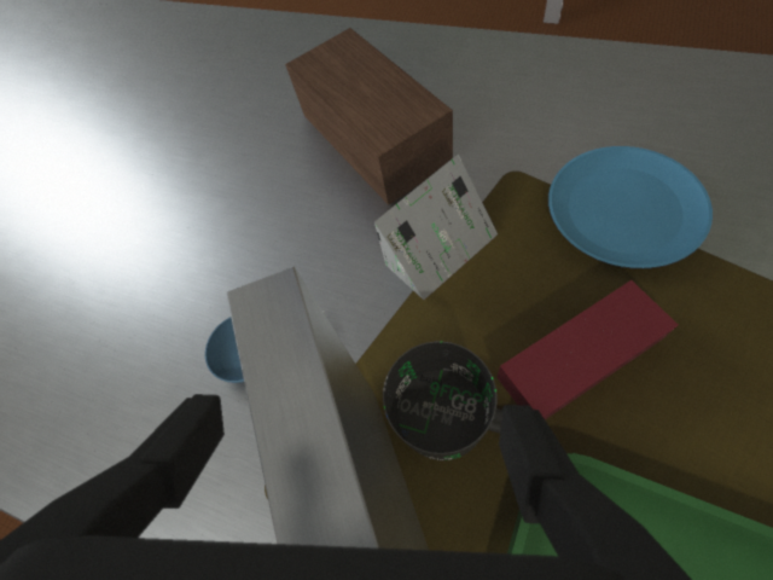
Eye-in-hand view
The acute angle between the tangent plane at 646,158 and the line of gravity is 60°.
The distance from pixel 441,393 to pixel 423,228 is 6.2 inches.
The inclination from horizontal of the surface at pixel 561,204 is 24°.
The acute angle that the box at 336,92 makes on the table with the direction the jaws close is 53°.
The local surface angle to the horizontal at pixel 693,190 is 31°.
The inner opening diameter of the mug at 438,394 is 3.3 inches.
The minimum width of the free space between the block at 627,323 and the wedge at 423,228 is 4.1 inches.
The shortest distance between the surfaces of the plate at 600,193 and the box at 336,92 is 4.6 inches.
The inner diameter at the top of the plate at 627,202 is 5.9 inches.
